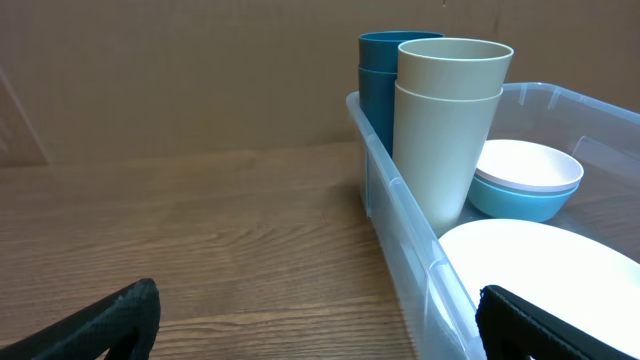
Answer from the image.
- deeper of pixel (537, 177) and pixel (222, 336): pixel (537, 177)
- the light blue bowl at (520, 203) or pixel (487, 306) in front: pixel (487, 306)
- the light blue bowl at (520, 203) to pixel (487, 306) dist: 0.307 m
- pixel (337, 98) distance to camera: 0.583 m
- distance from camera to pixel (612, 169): 0.344 m
